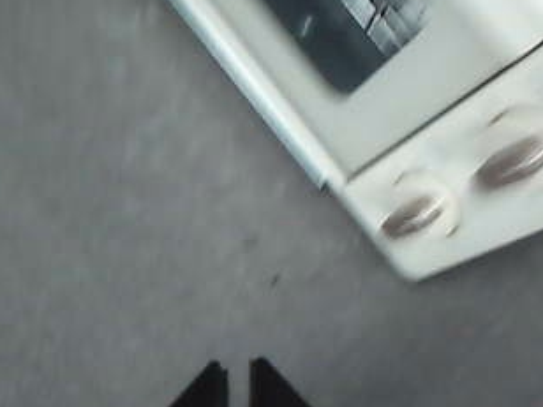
Distance of the spot at pixel 89,268 relative to the spot at pixel 7,347? I need it in m. Just the number. 0.055
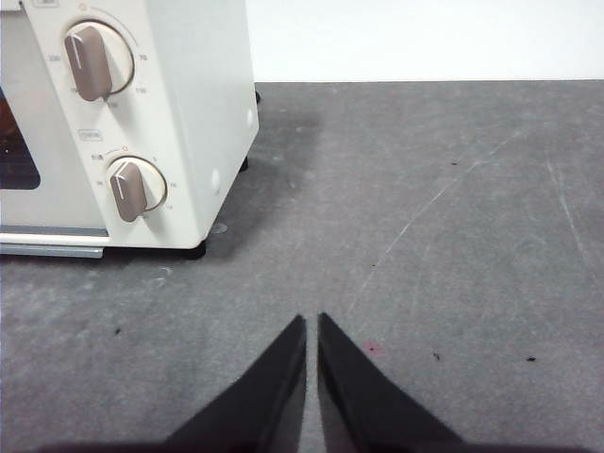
Distance of the knobs at 133,187 relative to the spot at pixel 84,397? I need it in m. Just the number. 0.119
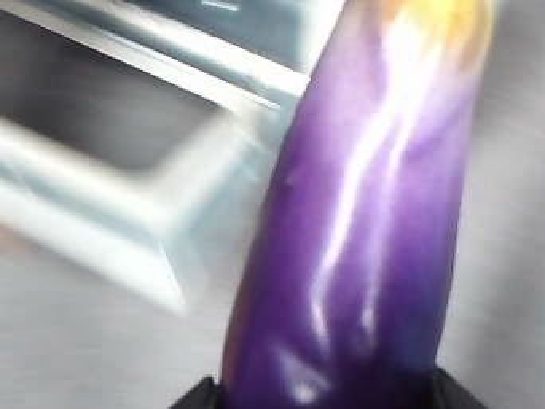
Distance of the eggplant at 346,306 relative to the spot at pixel 515,147? I need it in m. Just the number. 0.383
